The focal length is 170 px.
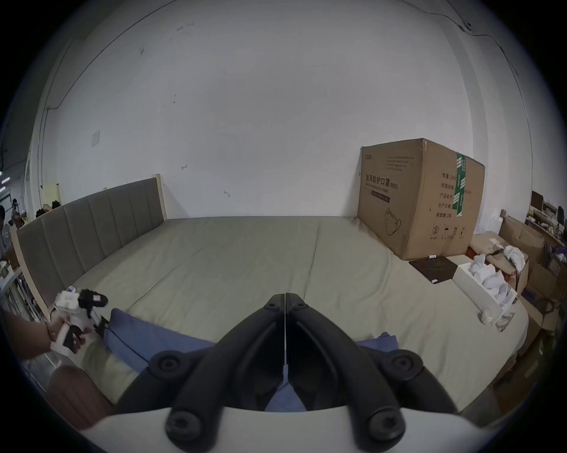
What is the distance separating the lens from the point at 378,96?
2.703 feet

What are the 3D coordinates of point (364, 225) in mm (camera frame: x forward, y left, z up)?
(968, -508, 10)

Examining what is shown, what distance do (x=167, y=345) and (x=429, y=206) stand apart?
93.3 centimetres

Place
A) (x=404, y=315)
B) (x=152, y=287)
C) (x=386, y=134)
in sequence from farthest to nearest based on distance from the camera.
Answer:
(x=386, y=134), (x=152, y=287), (x=404, y=315)

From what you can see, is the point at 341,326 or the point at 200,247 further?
the point at 200,247

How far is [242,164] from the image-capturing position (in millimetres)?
1053

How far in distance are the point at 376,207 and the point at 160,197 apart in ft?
5.034

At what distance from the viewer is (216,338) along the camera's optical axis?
30.2 cm

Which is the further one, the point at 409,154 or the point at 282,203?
the point at 282,203

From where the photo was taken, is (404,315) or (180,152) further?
(180,152)

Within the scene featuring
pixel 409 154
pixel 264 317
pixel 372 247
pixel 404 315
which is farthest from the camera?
pixel 372 247

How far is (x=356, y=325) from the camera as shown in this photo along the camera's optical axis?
331 millimetres

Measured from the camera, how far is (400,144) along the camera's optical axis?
1.811 ft

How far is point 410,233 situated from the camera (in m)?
0.547

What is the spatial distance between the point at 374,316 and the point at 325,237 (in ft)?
1.608

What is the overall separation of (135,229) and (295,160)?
1.170m

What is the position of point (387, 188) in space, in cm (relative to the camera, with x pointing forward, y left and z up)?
(71.6, -51.7, 19.3)

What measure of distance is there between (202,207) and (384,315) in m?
1.257

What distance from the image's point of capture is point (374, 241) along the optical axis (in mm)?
744

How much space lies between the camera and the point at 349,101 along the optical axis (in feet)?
2.839

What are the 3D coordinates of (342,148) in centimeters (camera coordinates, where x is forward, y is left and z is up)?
(99.0, -39.3, 52.2)

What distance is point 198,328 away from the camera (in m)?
0.319

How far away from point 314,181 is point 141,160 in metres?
1.460
